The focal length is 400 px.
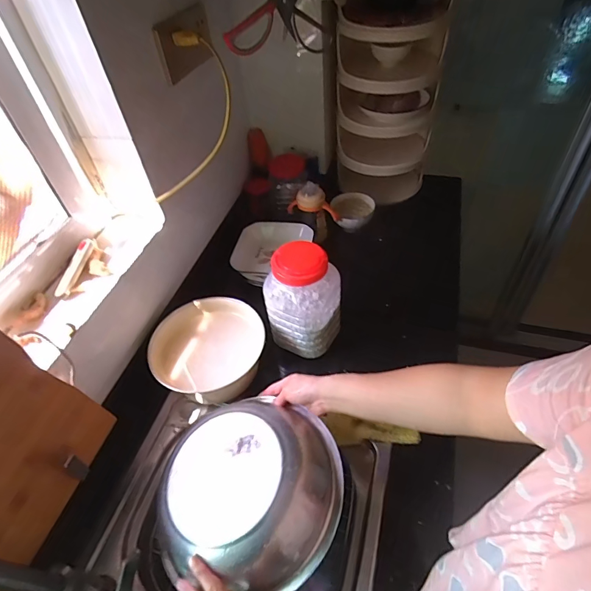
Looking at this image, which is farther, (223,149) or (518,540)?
(223,149)

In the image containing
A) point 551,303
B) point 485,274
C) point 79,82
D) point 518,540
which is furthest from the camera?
point 551,303

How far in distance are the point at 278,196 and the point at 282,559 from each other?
796 mm

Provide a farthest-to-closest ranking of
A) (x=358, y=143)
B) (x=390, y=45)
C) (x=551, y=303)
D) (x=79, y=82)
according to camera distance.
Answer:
(x=551, y=303)
(x=358, y=143)
(x=390, y=45)
(x=79, y=82)

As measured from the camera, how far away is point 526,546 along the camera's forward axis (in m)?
0.299

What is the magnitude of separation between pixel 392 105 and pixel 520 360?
1306 millimetres

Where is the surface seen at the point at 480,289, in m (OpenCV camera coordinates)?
(0.736, -0.026, 1.584)

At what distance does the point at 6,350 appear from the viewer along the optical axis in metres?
0.482

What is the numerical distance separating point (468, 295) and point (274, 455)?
51.90 inches

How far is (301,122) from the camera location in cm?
102.5

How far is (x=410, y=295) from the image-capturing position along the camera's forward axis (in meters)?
1.602

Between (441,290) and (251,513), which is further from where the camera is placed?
(441,290)

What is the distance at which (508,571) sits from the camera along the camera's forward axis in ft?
1.007

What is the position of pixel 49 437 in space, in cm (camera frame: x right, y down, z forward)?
(-32.2, 18.6, 53.1)

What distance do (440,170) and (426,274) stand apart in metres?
0.455

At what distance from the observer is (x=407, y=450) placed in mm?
648

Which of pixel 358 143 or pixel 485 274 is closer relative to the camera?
pixel 358 143

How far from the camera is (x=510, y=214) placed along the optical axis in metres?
1.370

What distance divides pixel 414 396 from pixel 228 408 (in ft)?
0.910

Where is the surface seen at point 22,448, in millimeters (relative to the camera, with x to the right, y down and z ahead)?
(-337, 189, 500)

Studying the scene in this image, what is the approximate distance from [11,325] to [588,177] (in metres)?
1.698

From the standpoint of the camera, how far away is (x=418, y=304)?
162.3 centimetres

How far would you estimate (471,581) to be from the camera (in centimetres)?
37.7
